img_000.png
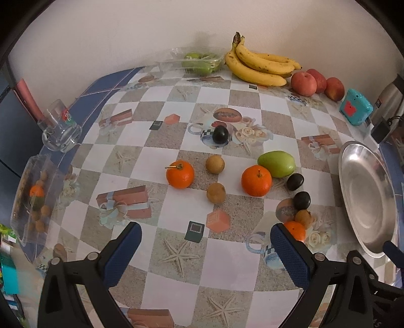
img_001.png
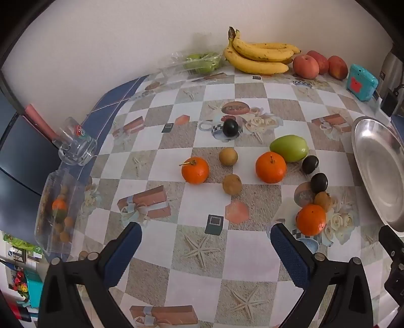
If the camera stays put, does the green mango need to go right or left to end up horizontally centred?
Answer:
left
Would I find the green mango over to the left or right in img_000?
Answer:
right
